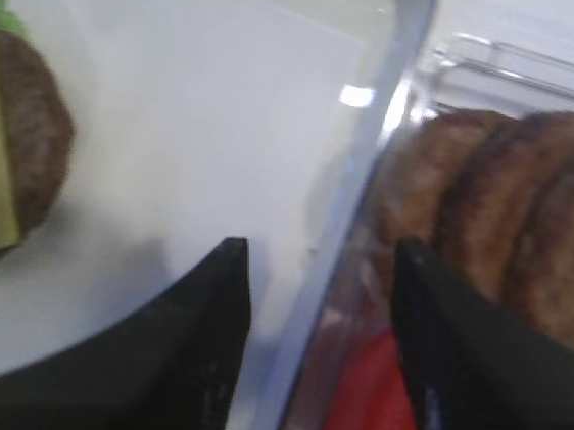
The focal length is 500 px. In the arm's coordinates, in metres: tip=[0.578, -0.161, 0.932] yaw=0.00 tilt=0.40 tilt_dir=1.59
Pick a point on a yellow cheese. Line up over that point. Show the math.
Yellow cheese: at (7, 231)
Where the gripper would land: (323, 235)
Error right in the image ~ -0.110 m
Error up in the image ~ 0.005 m
Image right, in the arm's axes = (cos(yaw), sin(yaw)) = (cos(0.00), sin(0.00)) = (1.000, 0.000)
Image up, in the arm's axes = (-sin(yaw), cos(yaw)) = (0.000, 1.000)
Move = error right * image right + error up * image up = -0.110 * (1.000, 0.000) + 0.005 * (0.000, 1.000) = (-0.110, 0.005) m
Target = tip + move = (0.578, -0.161) + (-0.110, 0.005) = (0.468, -0.156) m
Distance to move = sqrt((-0.110)**2 + 0.005**2) = 0.110 m
Already lined up (within 0.02 m)? 0.110 >= 0.02, so no
